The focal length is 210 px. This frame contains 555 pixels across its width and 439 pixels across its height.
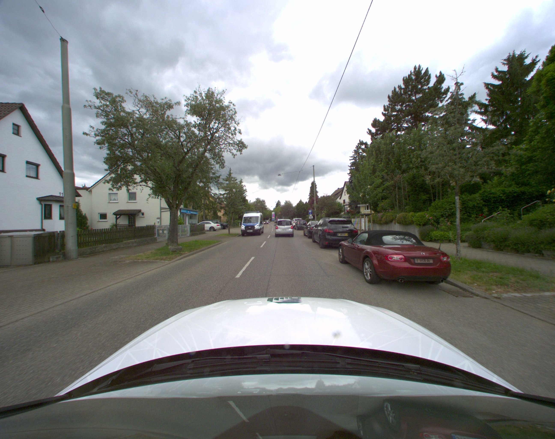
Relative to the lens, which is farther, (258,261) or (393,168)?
(393,168)

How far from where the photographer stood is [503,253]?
7614mm

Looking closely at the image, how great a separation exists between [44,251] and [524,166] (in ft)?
75.4

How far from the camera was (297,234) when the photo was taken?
2048 centimetres

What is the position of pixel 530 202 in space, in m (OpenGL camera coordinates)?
(15.64, 0.96, -13.03)

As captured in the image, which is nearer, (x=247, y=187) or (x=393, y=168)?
(x=393, y=168)

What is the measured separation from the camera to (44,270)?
667 centimetres

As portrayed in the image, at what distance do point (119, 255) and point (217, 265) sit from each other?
5.67 meters

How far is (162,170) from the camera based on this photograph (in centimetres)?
1069

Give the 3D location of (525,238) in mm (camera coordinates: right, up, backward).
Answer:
(8390, -698, -7148)

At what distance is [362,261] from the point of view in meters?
5.41

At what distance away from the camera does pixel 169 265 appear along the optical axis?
7.90 meters

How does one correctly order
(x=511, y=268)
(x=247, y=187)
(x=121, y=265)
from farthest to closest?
(x=247, y=187) > (x=121, y=265) > (x=511, y=268)

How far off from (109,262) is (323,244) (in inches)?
368

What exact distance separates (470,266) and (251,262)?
21.4 ft

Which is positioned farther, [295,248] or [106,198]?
[106,198]

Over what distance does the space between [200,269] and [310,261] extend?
3.74 m

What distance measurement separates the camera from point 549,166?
31.2 feet

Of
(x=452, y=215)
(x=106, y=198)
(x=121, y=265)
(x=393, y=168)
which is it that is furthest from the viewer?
(x=106, y=198)

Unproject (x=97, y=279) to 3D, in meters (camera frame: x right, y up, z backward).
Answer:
(-5.15, -1.70, -5.82)

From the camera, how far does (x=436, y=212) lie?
40.1 feet

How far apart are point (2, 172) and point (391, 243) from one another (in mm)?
22654

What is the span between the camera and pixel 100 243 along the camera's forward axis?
34.0 feet
